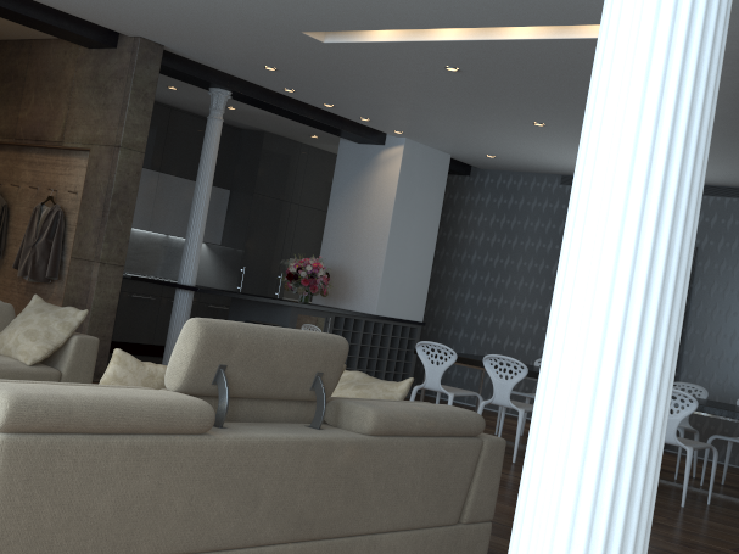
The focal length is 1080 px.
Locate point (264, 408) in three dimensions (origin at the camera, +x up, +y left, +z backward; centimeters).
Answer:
(-48, 38, -398)

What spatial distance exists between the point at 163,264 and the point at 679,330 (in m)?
12.7

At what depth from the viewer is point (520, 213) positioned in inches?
528

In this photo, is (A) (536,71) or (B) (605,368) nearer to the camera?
(B) (605,368)

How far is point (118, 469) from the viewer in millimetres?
3157

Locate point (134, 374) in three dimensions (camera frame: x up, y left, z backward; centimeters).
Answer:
(-33, 78, -364)

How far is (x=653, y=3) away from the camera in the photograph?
1366 mm

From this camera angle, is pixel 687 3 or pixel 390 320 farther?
pixel 390 320

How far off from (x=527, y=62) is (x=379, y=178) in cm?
482

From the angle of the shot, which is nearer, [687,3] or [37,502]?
[687,3]

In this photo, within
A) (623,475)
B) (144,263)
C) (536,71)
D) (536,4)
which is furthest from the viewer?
(144,263)

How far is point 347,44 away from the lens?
8270mm

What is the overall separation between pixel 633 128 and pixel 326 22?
6589 millimetres

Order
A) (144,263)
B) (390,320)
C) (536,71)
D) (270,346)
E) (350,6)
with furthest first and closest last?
1. (144,263)
2. (390,320)
3. (536,71)
4. (350,6)
5. (270,346)

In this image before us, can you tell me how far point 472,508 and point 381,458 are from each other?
2.46ft

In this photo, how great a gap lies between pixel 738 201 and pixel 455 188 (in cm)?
377

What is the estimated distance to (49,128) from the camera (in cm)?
1000

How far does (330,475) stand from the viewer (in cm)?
390

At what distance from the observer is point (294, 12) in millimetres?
7606

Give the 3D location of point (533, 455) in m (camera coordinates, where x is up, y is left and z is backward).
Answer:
(-0.23, -0.22, -1.41)

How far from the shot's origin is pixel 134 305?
12.5m

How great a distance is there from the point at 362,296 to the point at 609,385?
11129mm

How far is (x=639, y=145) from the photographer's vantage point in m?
1.36
